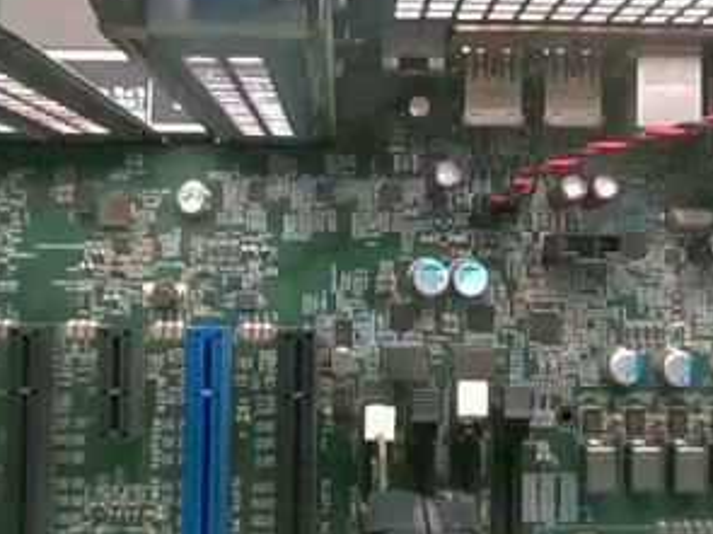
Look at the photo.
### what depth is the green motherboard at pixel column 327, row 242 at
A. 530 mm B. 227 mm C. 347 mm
B

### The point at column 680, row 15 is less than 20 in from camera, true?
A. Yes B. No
A

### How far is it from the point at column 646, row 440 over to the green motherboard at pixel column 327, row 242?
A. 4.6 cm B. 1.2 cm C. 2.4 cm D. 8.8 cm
D

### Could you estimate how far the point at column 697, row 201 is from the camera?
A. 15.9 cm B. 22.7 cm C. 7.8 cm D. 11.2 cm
B

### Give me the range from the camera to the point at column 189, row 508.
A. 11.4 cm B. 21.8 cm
B

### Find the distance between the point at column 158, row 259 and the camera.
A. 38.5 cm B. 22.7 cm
B

